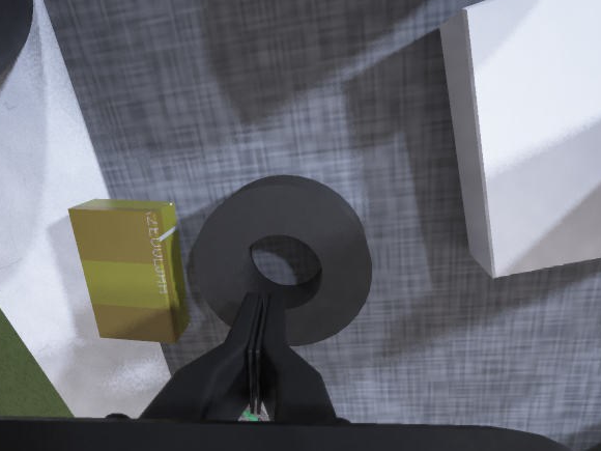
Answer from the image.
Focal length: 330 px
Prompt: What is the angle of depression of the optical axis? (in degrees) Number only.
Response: 70

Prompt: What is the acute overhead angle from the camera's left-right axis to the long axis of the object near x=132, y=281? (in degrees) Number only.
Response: 89

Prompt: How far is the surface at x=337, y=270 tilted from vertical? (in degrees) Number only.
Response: 90

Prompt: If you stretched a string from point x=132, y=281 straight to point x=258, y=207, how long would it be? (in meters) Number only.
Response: 0.065

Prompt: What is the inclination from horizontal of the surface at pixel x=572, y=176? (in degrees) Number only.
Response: 0

